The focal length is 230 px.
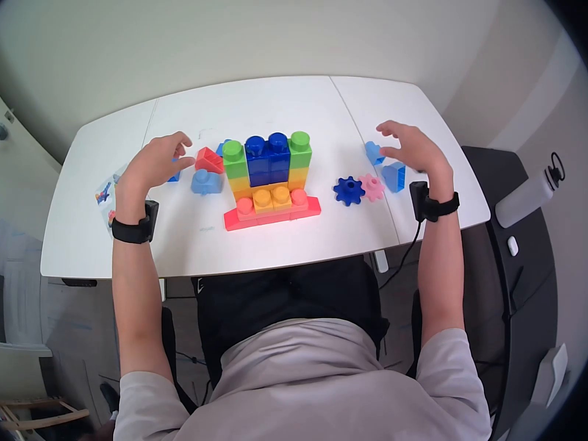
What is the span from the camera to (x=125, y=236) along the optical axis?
0.843 feet

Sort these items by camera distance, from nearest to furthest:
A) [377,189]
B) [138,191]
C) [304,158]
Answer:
[138,191]
[304,158]
[377,189]

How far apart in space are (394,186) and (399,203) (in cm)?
4.2

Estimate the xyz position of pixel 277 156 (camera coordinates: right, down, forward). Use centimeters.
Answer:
(-2.3, -9.3, 32.1)

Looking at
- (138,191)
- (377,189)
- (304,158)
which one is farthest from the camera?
(377,189)

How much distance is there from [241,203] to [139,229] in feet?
0.598

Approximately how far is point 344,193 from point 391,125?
0.178 meters

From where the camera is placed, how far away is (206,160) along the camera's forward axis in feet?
1.419

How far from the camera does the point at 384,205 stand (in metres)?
0.485

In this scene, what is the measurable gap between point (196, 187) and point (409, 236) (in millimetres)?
482

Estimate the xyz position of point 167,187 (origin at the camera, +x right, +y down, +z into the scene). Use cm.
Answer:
(-29.5, -7.8, 46.7)

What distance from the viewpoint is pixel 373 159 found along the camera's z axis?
20.71 inches

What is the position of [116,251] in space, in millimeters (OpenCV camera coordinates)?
(-265, 49, 260)

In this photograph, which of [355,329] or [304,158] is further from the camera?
[355,329]

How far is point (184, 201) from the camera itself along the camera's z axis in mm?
464

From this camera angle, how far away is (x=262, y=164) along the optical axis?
0.328 metres

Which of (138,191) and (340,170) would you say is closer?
(138,191)

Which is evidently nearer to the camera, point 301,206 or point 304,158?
point 304,158

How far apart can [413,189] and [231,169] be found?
1.026 ft

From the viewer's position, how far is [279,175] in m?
0.355

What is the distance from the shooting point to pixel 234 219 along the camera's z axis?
1.403 ft

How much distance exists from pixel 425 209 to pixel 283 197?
24.5 cm

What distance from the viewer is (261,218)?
1.387 ft
